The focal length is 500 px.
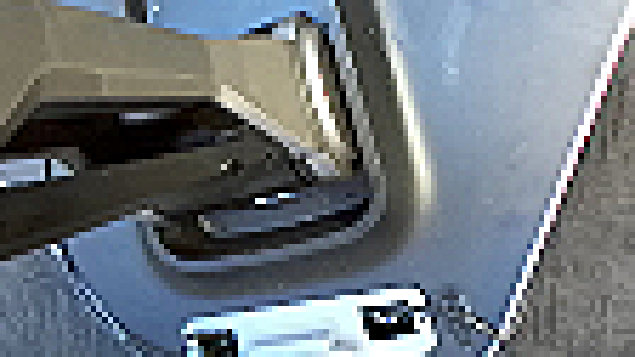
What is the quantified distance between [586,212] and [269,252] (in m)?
0.402

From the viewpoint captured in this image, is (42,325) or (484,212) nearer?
(484,212)

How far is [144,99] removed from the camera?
20.3 cm

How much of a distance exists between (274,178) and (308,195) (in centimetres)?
9.1

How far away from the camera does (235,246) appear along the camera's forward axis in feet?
1.436

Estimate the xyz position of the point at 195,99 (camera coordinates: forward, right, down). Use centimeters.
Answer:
(24.4, -6.1, -3.9)

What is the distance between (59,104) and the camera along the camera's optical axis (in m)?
0.162

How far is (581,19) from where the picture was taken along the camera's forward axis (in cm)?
35.8

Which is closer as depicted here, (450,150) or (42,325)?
(450,150)

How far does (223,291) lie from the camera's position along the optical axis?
0.441m

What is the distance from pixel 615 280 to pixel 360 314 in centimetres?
37.2

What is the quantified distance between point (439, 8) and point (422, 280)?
0.207 meters

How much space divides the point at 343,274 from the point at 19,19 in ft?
1.038

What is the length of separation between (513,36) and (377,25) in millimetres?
98

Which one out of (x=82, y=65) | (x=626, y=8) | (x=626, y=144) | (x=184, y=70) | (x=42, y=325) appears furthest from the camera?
(x=42, y=325)

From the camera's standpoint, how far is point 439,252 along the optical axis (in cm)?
38.9

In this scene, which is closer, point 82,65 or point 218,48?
point 82,65

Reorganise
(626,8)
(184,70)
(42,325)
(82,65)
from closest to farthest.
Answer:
(82,65) < (184,70) < (626,8) < (42,325)

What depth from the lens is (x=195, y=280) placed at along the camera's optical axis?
1.470 ft

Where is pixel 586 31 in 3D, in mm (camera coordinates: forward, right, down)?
(357, 183, -100)

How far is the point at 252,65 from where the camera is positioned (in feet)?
0.934

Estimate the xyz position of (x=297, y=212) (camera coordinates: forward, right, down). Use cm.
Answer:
(45.5, -1.9, 3.2)

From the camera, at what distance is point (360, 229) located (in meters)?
0.383
